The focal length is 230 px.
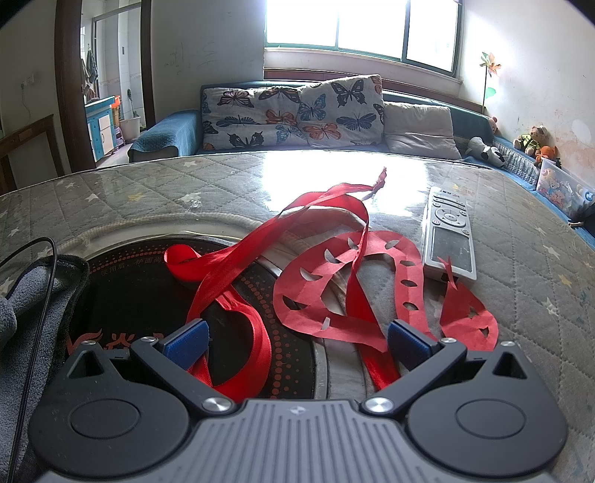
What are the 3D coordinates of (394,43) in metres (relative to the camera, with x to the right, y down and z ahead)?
(0.757, -1.587, 1.356)

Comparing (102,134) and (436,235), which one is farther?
(102,134)

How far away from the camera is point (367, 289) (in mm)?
187

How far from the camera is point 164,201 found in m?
0.288

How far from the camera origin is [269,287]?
7.02 inches

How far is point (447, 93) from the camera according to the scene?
1499mm

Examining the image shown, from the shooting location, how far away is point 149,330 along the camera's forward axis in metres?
0.141

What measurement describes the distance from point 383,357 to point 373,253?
0.352ft

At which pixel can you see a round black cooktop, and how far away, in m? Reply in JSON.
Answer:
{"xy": [123, 290], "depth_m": 0.162}

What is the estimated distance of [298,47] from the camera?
1289 millimetres

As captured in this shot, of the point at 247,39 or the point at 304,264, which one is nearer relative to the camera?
the point at 304,264

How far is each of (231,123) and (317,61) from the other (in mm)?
888

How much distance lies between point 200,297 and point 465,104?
7.278ft

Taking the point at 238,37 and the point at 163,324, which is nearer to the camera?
the point at 163,324

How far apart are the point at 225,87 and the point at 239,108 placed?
0.611ft

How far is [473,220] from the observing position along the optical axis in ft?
0.930

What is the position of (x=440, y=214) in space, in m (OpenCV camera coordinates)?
(0.163, -0.031, 0.248)

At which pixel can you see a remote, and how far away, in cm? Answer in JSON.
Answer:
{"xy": [450, 238], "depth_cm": 21.6}

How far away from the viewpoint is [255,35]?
901 millimetres
